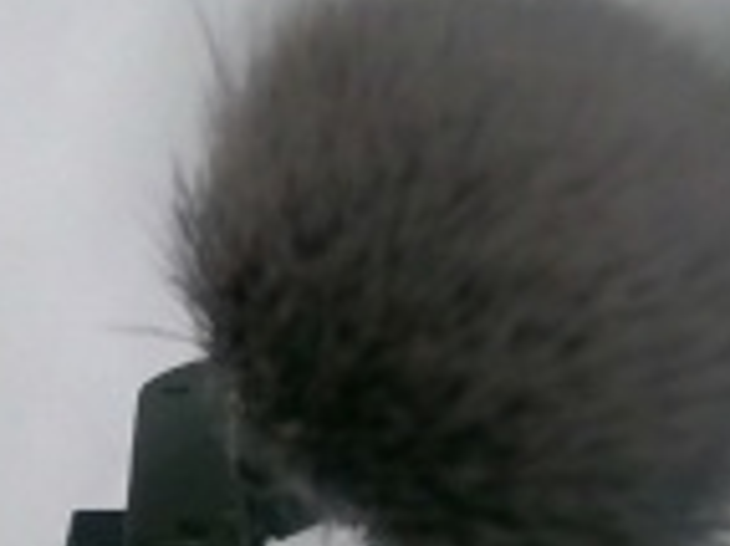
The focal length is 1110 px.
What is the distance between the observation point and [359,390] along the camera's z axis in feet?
0.229

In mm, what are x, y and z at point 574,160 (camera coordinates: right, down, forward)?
(13, -7, 72)

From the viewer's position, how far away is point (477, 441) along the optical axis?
6.9cm

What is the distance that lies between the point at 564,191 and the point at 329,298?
0.016 metres

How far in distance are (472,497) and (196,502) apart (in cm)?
2.6

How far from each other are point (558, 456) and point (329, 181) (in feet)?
0.073

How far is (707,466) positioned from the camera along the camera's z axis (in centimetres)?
7.1

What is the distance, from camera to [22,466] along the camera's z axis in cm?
23.7

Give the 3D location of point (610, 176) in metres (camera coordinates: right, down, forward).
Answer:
(0.015, -0.006, 0.072)

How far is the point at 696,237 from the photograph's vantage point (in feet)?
0.236

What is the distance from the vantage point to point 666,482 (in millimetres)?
70

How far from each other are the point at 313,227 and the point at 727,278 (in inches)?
1.00

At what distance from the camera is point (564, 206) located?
0.234 feet

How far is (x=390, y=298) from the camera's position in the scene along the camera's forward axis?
7.0cm

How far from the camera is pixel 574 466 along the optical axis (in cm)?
7.0

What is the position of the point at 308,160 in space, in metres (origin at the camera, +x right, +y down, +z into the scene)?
(-0.004, -0.007, 0.072)
